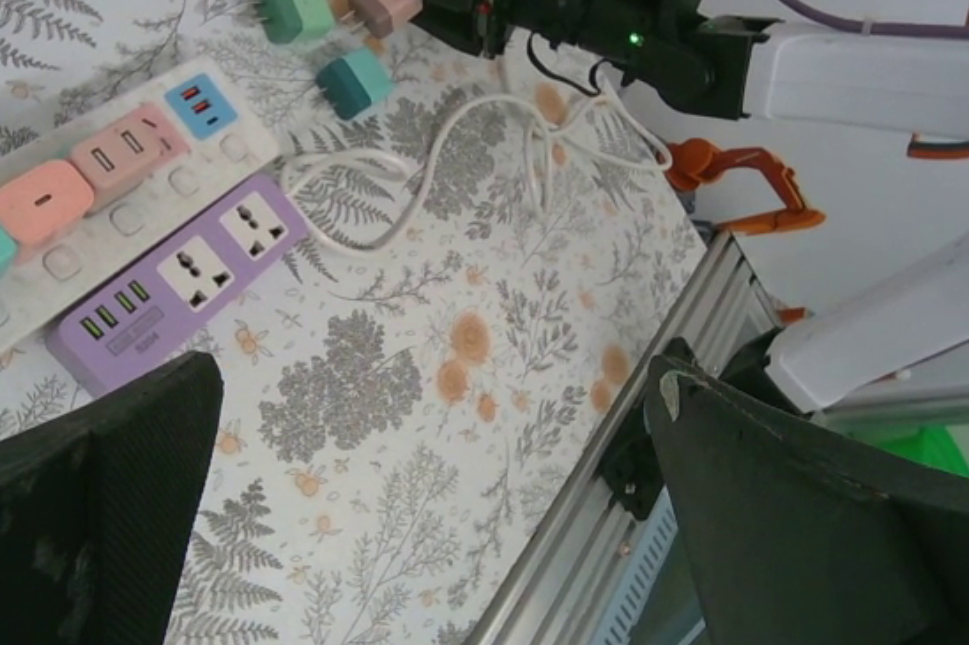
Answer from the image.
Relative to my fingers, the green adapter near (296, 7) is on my left.
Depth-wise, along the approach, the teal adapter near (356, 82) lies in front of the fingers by 0.355 m.
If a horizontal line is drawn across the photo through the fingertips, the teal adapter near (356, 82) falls above it.
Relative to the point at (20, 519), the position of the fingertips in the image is higher.
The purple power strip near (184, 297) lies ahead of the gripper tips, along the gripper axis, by 0.157 m.
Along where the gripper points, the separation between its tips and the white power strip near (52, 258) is 0.147 m.
